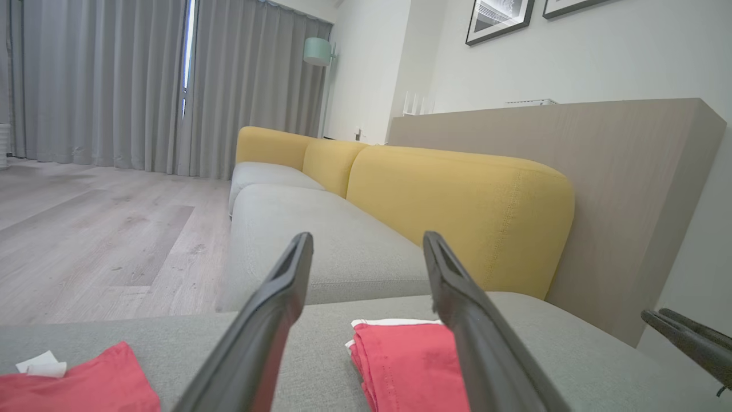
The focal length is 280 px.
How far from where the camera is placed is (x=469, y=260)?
795mm

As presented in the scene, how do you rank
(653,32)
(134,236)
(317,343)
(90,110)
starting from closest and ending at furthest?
(317,343)
(653,32)
(134,236)
(90,110)

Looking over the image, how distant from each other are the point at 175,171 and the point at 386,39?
258.4cm

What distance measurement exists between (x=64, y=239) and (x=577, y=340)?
1853 millimetres

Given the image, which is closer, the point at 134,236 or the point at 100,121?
the point at 134,236

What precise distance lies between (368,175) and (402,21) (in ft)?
3.859

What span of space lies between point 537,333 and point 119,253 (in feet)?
4.994

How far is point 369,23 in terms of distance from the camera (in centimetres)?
231.6

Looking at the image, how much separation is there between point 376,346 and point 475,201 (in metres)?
0.644

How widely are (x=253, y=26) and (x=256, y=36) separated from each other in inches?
3.79

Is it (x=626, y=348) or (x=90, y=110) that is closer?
(x=626, y=348)

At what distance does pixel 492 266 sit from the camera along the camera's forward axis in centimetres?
75.5

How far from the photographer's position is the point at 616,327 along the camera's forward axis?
742 millimetres

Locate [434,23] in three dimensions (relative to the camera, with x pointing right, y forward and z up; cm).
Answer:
(46.1, 184.6, 131.0)

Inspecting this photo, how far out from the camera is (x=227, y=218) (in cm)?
189.0

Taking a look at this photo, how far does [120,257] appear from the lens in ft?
3.747

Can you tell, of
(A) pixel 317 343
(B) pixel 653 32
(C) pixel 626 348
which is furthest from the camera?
(B) pixel 653 32

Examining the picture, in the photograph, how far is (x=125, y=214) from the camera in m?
1.614

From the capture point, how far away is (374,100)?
213.3cm

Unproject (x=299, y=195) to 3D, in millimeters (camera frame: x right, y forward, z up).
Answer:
(-302, 1277, 104)

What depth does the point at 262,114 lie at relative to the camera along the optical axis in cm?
323.6

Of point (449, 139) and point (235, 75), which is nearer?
point (449, 139)

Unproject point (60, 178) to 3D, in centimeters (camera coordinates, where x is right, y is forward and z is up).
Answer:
(-237.0, 205.5, 31.1)
